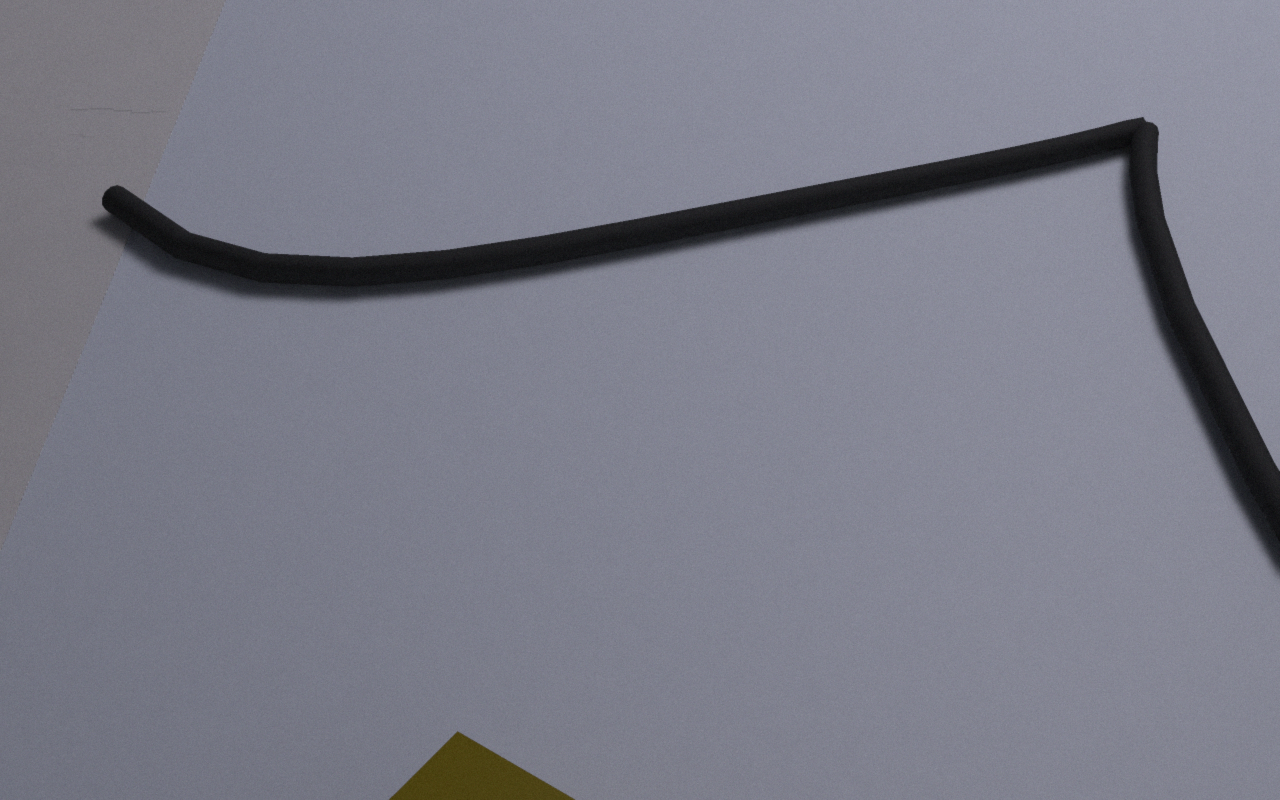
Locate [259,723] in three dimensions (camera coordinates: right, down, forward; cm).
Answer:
(-4.7, 4.0, 21.3)

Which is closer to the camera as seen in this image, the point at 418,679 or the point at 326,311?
the point at 418,679

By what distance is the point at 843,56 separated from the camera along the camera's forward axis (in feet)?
1.173

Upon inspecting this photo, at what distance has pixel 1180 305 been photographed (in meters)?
0.282

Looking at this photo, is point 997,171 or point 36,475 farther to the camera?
point 997,171

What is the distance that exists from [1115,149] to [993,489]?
0.346 feet

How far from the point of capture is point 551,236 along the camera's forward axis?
0.956 feet

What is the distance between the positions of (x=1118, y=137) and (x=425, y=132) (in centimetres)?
13.2

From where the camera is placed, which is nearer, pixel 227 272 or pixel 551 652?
pixel 551 652

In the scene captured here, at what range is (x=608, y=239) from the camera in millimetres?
293

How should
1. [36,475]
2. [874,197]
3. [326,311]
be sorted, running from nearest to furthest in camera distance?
1. [36,475]
2. [326,311]
3. [874,197]

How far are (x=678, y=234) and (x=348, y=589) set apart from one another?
97 millimetres

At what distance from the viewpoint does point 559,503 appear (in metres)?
0.247

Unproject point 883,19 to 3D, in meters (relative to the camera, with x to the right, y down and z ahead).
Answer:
(0.053, -0.082, 0.372)

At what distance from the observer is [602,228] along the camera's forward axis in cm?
29.4

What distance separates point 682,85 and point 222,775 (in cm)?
18.6

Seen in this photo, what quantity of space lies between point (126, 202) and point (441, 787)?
14.8 cm

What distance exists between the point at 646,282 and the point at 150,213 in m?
0.085

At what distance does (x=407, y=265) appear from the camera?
28.5 cm

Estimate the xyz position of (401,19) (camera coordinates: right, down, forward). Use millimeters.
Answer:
(-51, -81, 364)

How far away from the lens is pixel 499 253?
288 mm

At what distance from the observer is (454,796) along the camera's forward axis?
187mm

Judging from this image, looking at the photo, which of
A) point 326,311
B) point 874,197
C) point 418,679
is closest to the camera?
point 418,679
